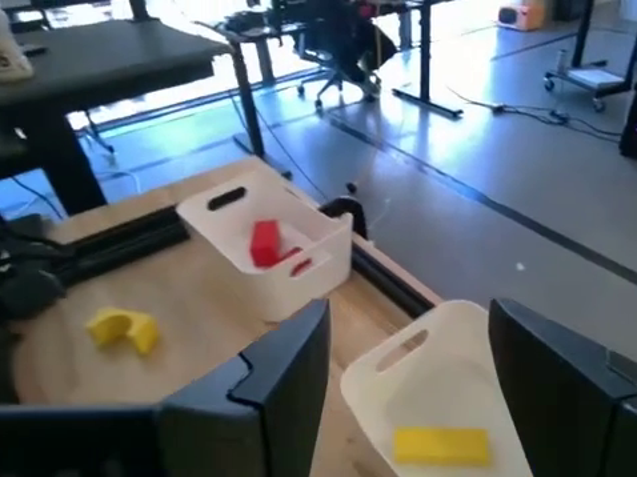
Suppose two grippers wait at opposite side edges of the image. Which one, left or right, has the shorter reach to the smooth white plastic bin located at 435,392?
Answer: right
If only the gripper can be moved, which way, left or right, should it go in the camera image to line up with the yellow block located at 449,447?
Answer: right
